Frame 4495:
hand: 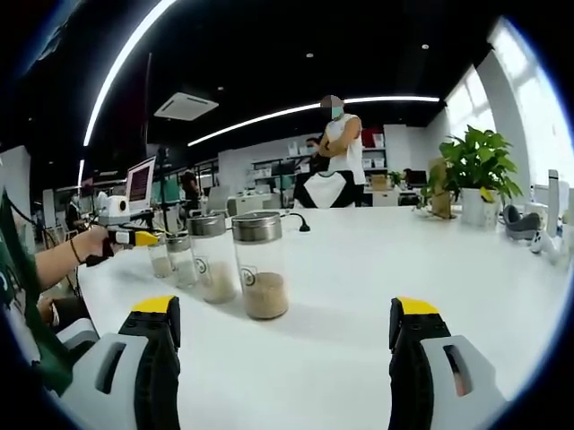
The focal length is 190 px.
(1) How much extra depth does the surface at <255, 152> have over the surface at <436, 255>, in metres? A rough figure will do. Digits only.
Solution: 5.34
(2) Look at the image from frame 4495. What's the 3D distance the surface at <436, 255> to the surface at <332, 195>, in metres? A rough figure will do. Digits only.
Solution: 1.09
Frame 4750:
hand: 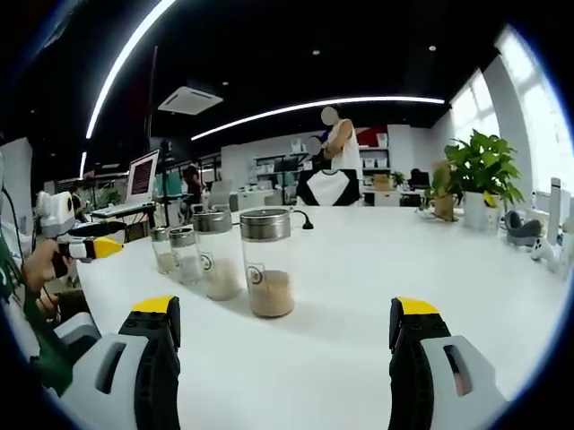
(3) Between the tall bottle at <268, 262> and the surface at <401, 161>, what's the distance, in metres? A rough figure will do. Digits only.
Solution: 5.36
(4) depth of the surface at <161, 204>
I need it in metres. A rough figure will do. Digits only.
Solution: 1.76
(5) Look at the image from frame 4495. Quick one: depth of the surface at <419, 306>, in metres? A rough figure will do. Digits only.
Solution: 0.08
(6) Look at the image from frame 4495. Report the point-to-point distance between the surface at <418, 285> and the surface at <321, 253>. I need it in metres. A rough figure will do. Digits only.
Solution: 0.23
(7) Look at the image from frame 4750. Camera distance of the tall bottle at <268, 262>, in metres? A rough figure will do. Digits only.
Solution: 0.19
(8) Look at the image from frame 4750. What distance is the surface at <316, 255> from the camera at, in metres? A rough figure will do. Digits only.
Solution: 0.39
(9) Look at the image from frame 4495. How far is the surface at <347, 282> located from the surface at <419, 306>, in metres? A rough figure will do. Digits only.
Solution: 0.20
